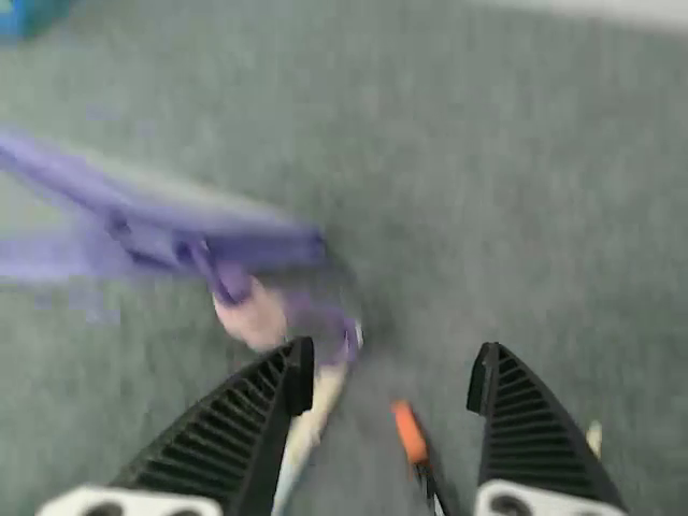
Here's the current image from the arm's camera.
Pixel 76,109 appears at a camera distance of 15.5 inches.
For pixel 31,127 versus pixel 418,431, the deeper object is pixel 31,127.
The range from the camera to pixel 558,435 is 3.4 inches.
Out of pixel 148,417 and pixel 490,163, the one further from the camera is pixel 490,163.
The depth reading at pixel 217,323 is 11.7 inches.
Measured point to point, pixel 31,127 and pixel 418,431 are 14.8 inches apart.
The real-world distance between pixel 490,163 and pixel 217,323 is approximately 8.2 inches.
